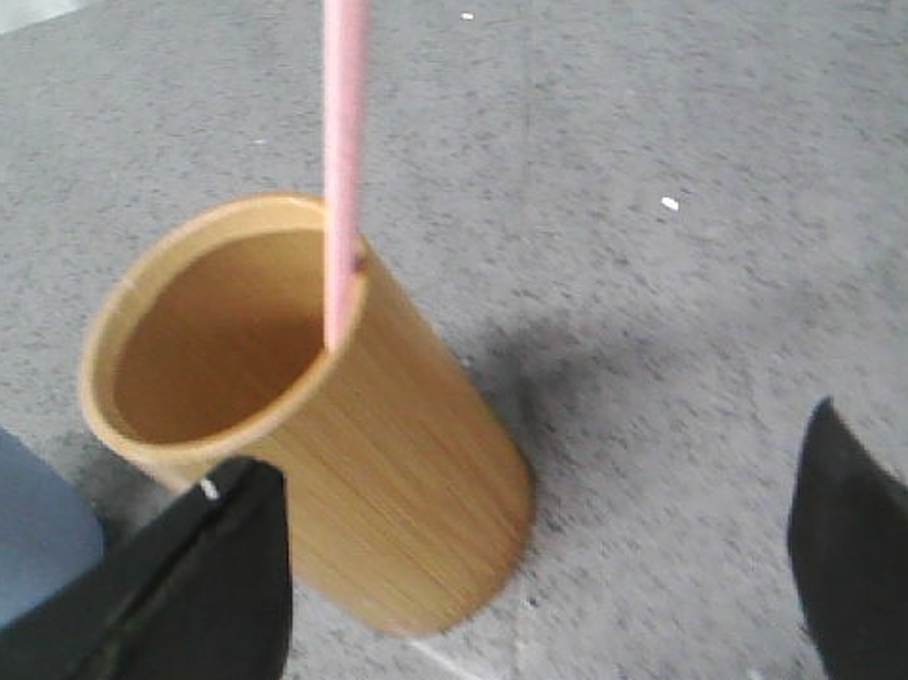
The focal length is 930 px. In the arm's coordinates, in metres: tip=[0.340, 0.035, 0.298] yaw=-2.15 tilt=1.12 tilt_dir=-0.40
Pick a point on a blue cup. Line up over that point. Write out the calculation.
Blue cup: pixel (2, 530)
Where the gripper would land: below the picture
Gap right in the picture ≈ -0.234 m
Gap up in the picture ≈ 0.093 m
Picture right, in the arm's axes = (cos(yaw), sin(yaw)) = (cos(-2.15), sin(-2.15)) = (-0.547, -0.837)
Picture up, in the arm's axes = (-sin(yaw), cos(yaw)) = (0.837, -0.547)
Move = gap right * picture right + gap up * picture up = -0.234 * (-0.547, -0.837) + 0.093 * (0.837, -0.547) = (0.206, 0.145) m
New position = tip + move = (0.340, 0.035) + (0.206, 0.145) = (0.546, 0.180) m
Distance to move = sqrt(0.206^2 + 0.145^2) = 0.252 m
Lined up to begin with (within 0.02 m)? 0.252 >= 0.02, so no
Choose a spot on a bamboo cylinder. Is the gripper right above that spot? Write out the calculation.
Bamboo cylinder: pixel (206, 363)
Where the gripper would land: below the picture
Gap right in the picture ≈ -0.132 m
Gap up in the picture ≈ 0.111 m
Picture right, in the arm's axes = (cos(yaw), sin(yaw)) = (cos(-2.15), sin(-2.15)) = (-0.547, -0.837)
Picture up, in the arm's axes = (-sin(yaw), cos(yaw)) = (0.837, -0.547)
Move = gap right * picture right + gap up * picture up = -0.132 * (-0.547, -0.837) + 0.111 * (0.837, -0.547) = (0.165, 0.050) m
New position = tip + move = (0.340, 0.035) + (0.165, 0.050) = (0.505, 0.085) m
Distance to move = sqrt(0.165^2 + 0.050^2) = 0.172 m
Lined up (within 0.02 m)? 0.172 >= 0.02, so no
